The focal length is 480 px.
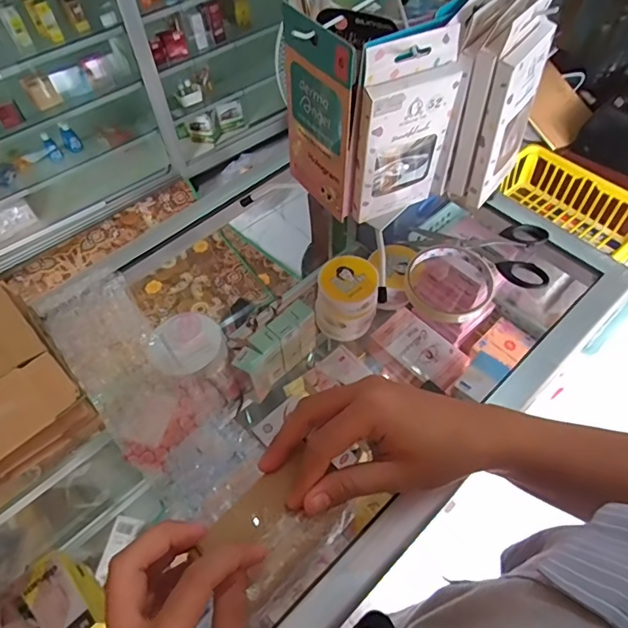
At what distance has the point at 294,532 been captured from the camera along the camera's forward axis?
0.30m

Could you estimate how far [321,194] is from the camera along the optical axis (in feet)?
1.33

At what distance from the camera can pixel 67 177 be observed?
1.93 metres

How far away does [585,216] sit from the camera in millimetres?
820

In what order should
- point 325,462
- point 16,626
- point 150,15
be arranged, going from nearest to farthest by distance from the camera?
1. point 325,462
2. point 16,626
3. point 150,15

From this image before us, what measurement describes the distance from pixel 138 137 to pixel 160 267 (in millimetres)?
641

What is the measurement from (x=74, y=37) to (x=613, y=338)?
6.812ft

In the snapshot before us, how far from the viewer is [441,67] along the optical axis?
12.31 inches

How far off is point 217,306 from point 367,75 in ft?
4.75

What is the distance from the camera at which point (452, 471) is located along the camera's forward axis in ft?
1.01

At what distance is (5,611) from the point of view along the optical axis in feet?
1.45

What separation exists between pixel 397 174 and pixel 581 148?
0.75 meters

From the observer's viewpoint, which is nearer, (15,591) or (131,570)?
(131,570)

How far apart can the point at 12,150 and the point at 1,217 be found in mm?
238

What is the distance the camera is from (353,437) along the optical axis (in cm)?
29.9

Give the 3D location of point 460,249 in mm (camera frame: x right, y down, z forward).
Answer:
(146, -65, 482)

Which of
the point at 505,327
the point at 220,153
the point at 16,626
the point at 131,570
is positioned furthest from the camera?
the point at 220,153

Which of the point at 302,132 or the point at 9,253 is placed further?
the point at 9,253

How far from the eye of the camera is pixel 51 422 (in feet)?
1.19

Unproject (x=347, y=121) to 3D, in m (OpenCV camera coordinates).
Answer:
(0.023, -0.131, 0.329)

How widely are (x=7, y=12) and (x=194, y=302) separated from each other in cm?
98.3

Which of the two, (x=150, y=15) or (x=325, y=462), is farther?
(x=150, y=15)

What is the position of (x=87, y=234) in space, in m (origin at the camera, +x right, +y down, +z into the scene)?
(-0.821, -0.287, 1.750)
